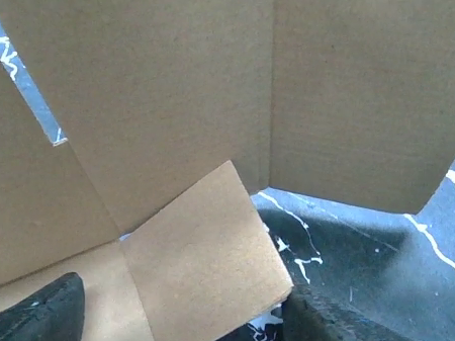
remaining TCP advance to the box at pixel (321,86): 3 cm.
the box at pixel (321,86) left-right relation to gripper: Right.
